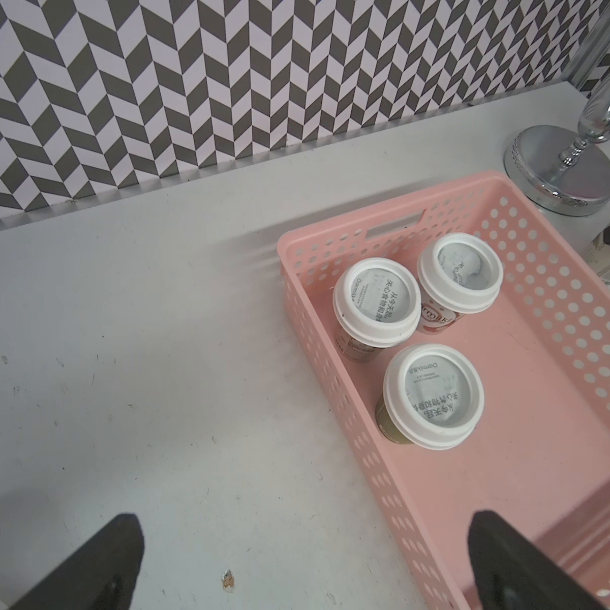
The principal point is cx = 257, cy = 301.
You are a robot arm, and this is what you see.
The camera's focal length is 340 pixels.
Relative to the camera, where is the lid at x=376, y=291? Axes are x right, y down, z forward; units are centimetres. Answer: (7.6, -2.6, 28.6)
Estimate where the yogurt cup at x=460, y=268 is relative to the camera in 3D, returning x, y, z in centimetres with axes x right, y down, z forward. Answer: (15.9, -4.8, 31.2)
